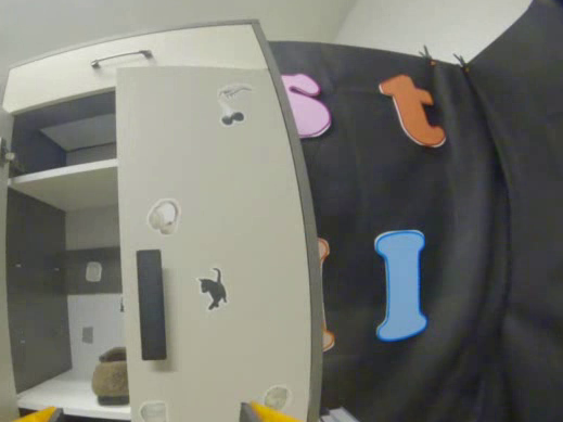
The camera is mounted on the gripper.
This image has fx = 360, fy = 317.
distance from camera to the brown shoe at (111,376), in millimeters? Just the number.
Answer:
430
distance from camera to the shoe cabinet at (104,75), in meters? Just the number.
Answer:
0.548
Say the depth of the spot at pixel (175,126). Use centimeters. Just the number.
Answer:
45.5
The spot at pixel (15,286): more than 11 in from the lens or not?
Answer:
Yes.
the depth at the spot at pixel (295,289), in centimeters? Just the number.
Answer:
47.3
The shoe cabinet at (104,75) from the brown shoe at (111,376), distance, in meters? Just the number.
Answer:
0.609
